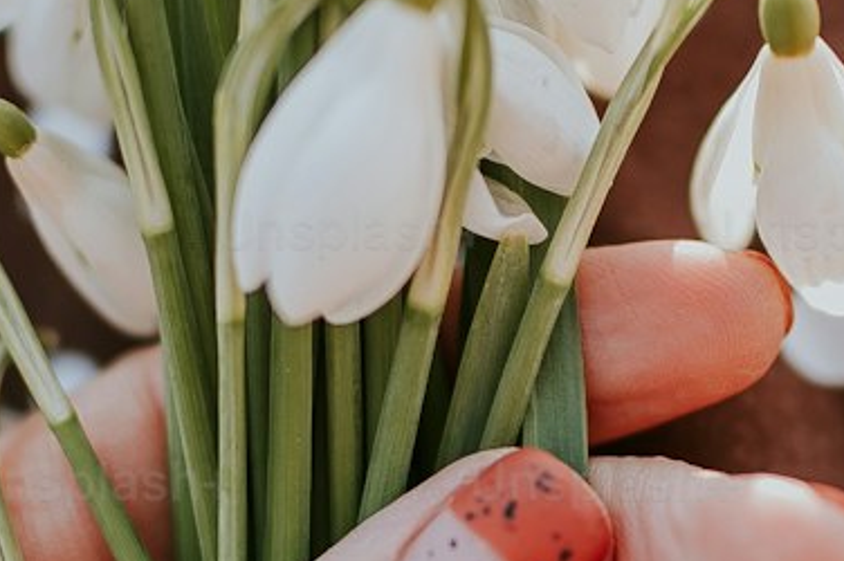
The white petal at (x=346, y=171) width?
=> 1.2cm
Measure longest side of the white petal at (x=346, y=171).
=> 2.0cm
